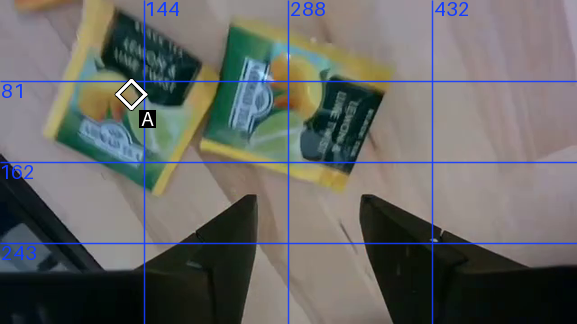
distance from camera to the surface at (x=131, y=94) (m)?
0.139 m or so.
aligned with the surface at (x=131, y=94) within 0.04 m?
No.
